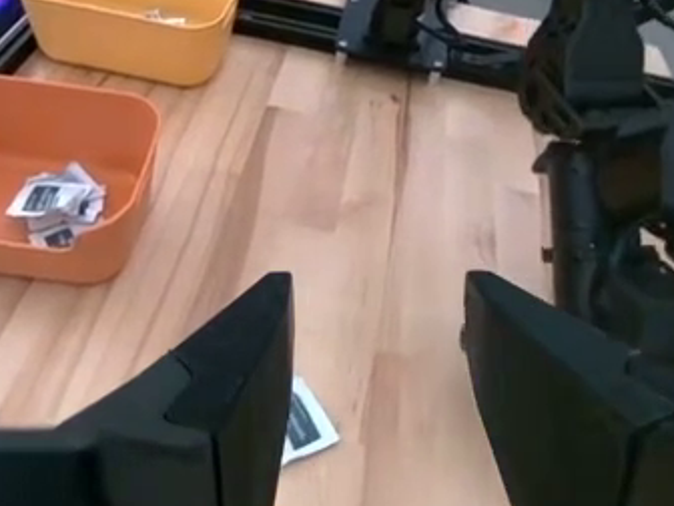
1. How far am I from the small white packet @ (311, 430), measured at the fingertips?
336 millimeters.
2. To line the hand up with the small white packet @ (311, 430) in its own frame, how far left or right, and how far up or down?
19 millimeters left, then 231 millimeters down.
